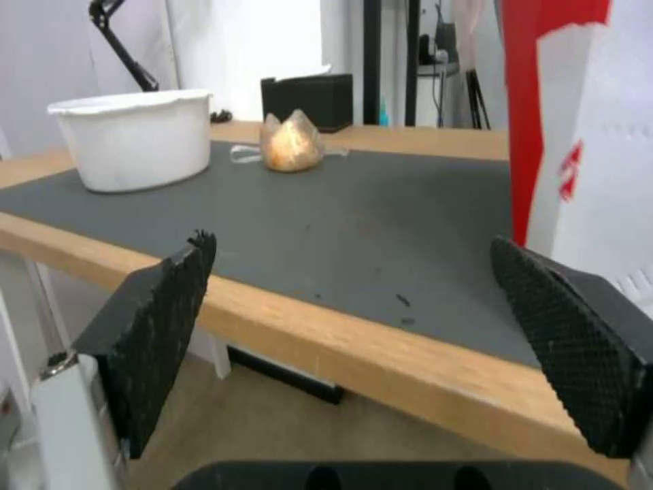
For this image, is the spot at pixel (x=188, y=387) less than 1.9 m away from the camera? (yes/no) Yes
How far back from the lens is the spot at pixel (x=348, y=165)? 0.565 m from the camera.
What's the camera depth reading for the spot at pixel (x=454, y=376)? The spot at pixel (x=454, y=376) sits about 0.200 m away.
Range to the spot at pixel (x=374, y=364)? Depth: 0.215 m.
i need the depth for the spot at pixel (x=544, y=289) I'd estimate 0.094 m.
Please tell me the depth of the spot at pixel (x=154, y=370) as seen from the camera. 0.088 m or so.
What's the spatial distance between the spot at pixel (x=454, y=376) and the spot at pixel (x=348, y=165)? Approximately 0.401 m.
